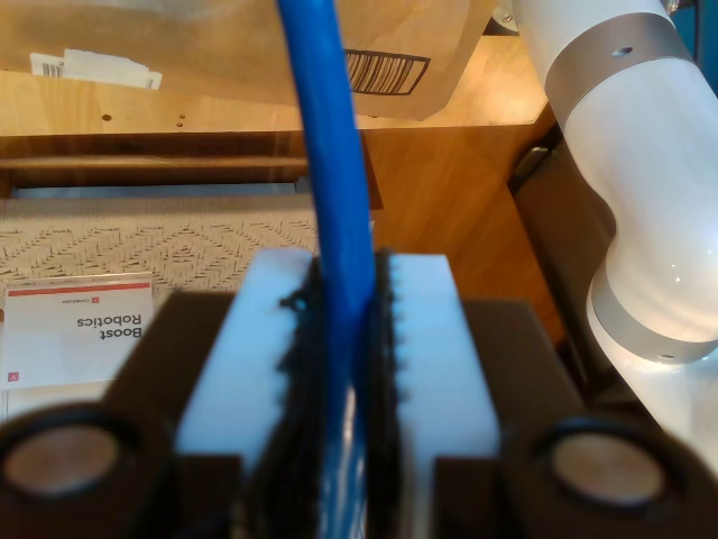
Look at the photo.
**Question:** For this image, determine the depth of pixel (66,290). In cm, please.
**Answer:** The depth is 139.9 centimetres.

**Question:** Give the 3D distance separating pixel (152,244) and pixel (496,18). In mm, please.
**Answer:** Straight line: 990 millimetres.

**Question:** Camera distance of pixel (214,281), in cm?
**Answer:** The camera is 152.9 centimetres from pixel (214,281).

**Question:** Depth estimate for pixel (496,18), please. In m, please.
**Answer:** It's 0.584 metres away.

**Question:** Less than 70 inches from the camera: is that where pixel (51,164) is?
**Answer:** Yes

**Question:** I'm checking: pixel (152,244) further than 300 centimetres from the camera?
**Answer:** No

